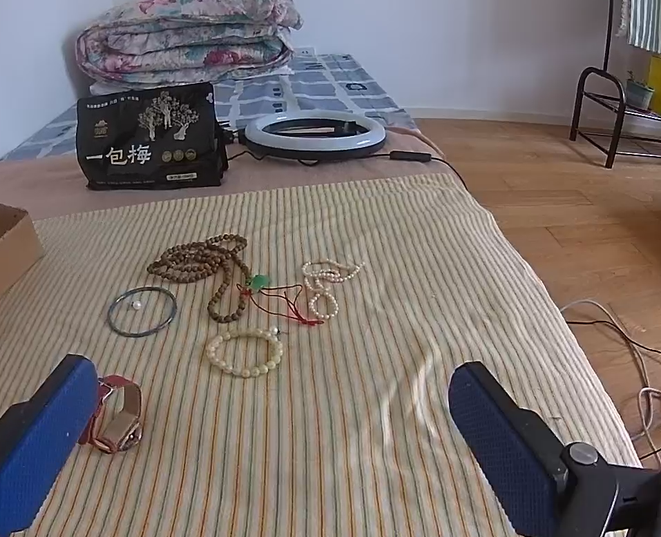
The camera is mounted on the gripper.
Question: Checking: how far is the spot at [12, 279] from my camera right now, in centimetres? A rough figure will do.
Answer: 40

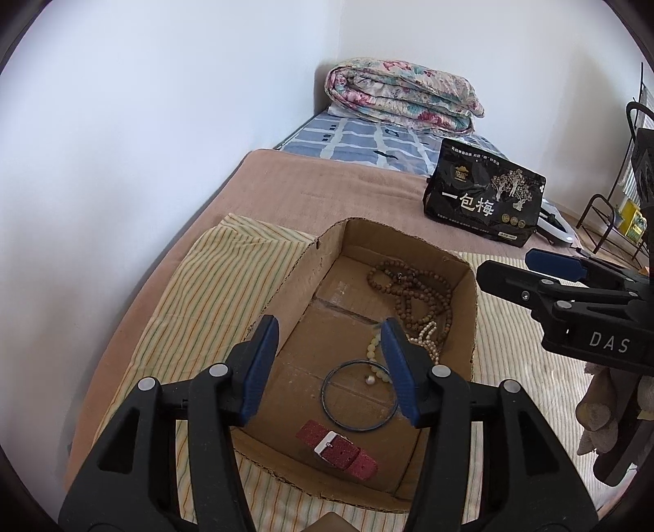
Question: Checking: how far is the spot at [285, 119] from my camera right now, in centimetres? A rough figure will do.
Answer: 72

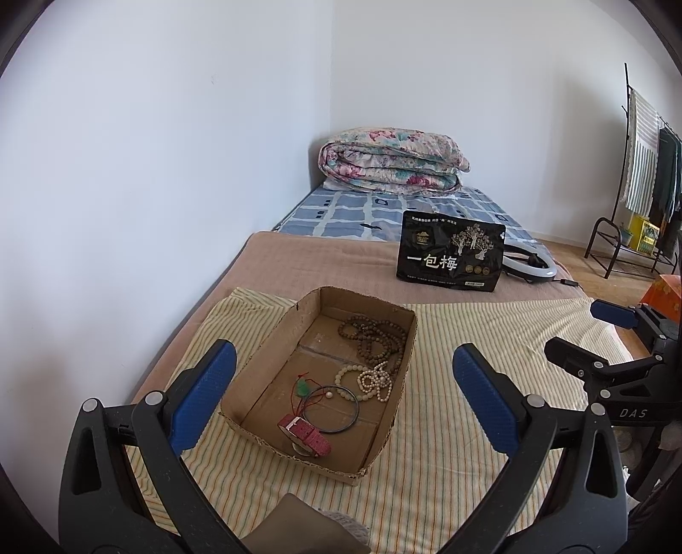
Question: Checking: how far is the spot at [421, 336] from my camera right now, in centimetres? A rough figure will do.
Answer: 42

